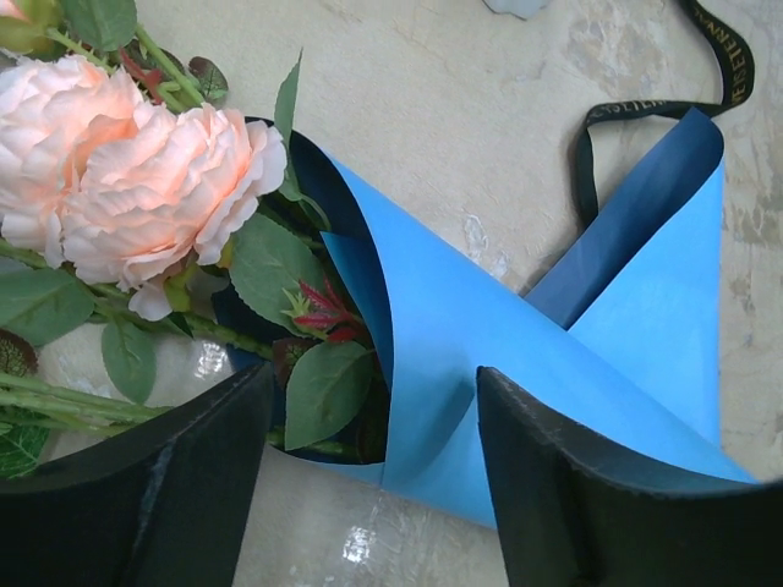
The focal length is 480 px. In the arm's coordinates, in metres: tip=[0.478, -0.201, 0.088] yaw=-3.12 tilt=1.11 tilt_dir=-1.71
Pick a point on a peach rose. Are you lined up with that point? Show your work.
Peach rose: pixel (162, 196)
Going straight down, the gripper lands at: (352, 381)
Error right in the image ~ -0.063 m
Error up in the image ~ 0.045 m
Image right, in the arm's axes = (cos(yaw), sin(yaw)) = (cos(-3.12), sin(-3.12)) = (-1.000, -0.022)
Image up, in the arm's axes = (-sin(yaw), cos(yaw)) = (0.022, -1.000)
Move = error right * image right + error up * image up = -0.063 * (-1.000, -0.022) + 0.045 * (0.022, -1.000) = (0.064, -0.044) m
Goal = tip + move = (0.478, -0.201) + (0.064, -0.044) = (0.542, -0.245) m
Distance to move = sqrt(0.064**2 + (-0.044)**2) = 0.078 m
Lined up (within 0.02 m)? 0.078 >= 0.02, so no
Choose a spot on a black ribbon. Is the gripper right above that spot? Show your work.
Black ribbon: pixel (729, 48)
Going straight down, the gripper lands at: (352, 381)
Error right in the image ~ 0.306 m
Error up in the image ~ 0.265 m
Image right, in the arm's axes = (cos(yaw), sin(yaw)) = (cos(-3.12), sin(-3.12)) = (-1.000, -0.022)
Image up, in the arm's axes = (-sin(yaw), cos(yaw)) = (0.022, -1.000)
Move = error right * image right + error up * image up = 0.306 * (-1.000, -0.022) + 0.265 * (0.022, -1.000) = (-0.300, -0.272) m
Goal = tip + move = (0.478, -0.201) + (-0.300, -0.272) = (0.178, -0.473) m
Distance to move = sqrt((-0.300)**2 + (-0.272)**2) = 0.405 m
Lined up (within 0.02 m)? 0.405 >= 0.02, so no
